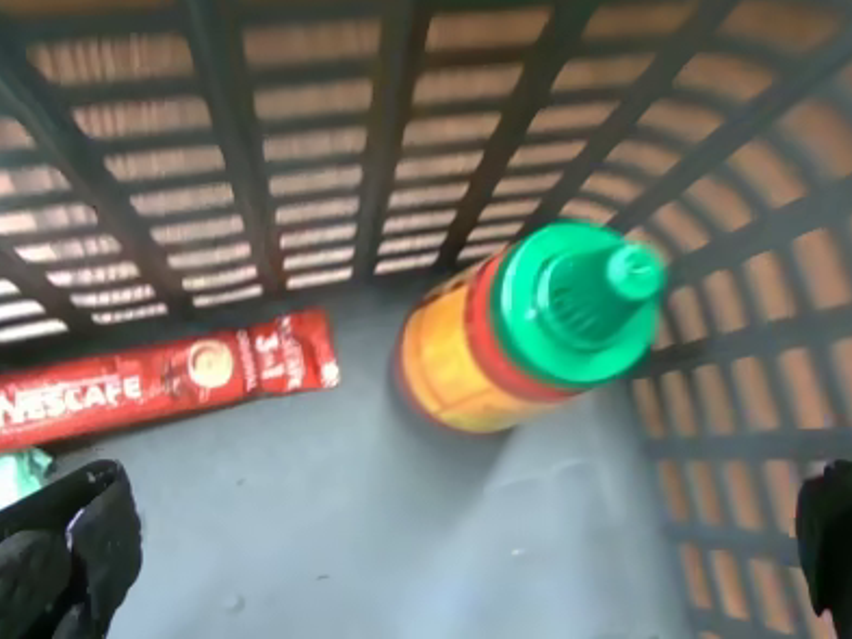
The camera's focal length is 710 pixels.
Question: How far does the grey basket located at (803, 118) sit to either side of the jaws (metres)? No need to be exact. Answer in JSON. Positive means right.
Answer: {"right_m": 0.08}

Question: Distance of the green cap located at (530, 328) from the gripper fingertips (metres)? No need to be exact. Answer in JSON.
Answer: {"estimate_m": 0.07}

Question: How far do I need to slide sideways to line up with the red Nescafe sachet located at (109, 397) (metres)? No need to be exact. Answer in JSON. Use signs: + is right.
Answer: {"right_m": -0.13}

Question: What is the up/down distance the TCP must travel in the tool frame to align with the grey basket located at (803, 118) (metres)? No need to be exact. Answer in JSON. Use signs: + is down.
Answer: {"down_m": -0.02}

